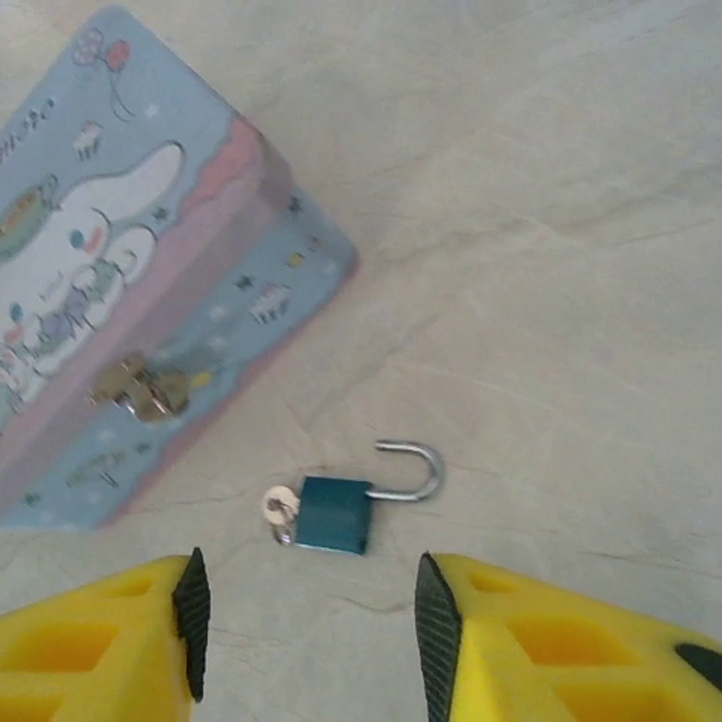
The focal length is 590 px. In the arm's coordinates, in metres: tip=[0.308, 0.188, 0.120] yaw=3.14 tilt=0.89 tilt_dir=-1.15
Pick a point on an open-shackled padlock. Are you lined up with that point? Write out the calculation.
Open-shackled padlock: pixel (322, 518)
Going straight down, the gripper lands at: (466, 574)
Offset right in the image ≈ -0.045 m
Offset up in the image ≈ 0.019 m
Image right, in the arm's axes = (cos(yaw), sin(yaw)) = (cos(3.14), sin(3.14)) = (-1.000, 0.002)
Image up, in the arm's axes = (-sin(yaw), cos(yaw)) = (-0.002, -1.000)
Move = offset right · image right + offset up · image up = -0.045 · (-1.000, 0.002) + 0.019 · (-0.002, -1.000) = (0.045, -0.019) m
Goal = tip + move = (0.308, 0.188) + (0.045, -0.019) = (0.353, 0.169) m
Length of the move = √(0.045² + (-0.019)²) = 0.049 m
Lined up (within 0.02 m)? 0.049 ≥ 0.02, so no
